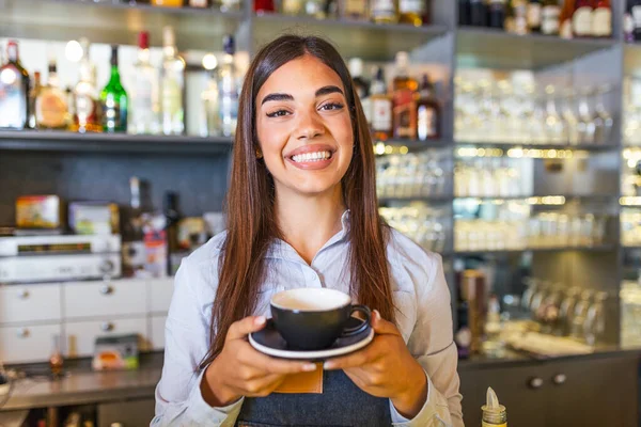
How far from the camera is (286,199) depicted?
104 centimetres

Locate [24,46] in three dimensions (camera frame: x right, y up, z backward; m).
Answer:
(-1.09, 0.61, -1.99)

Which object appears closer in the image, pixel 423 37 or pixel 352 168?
pixel 352 168

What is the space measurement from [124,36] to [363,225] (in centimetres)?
142

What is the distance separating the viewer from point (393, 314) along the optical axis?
1.00m

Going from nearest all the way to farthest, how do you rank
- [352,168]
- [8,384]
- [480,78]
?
[352,168] → [8,384] → [480,78]

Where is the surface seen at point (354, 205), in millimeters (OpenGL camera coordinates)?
(67, 16, -1074)

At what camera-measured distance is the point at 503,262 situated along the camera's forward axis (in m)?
2.55

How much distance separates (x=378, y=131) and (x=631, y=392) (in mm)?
1455

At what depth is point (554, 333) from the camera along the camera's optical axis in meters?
2.41

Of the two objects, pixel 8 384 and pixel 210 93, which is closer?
pixel 8 384

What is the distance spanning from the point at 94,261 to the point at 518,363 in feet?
5.12

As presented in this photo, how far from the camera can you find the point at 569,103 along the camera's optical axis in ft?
7.98

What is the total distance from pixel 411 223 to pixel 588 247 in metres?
0.77

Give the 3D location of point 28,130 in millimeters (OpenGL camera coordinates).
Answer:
(-904, 256, -1674)

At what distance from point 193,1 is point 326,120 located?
1154 millimetres

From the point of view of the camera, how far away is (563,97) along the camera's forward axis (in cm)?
243

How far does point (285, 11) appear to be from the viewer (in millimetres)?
1978

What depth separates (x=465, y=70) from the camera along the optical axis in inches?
99.0

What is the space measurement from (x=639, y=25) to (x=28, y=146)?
245 centimetres

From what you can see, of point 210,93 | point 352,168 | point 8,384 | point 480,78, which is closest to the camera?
point 352,168

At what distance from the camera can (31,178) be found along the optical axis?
2.04 metres

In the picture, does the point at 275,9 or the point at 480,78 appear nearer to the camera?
the point at 275,9
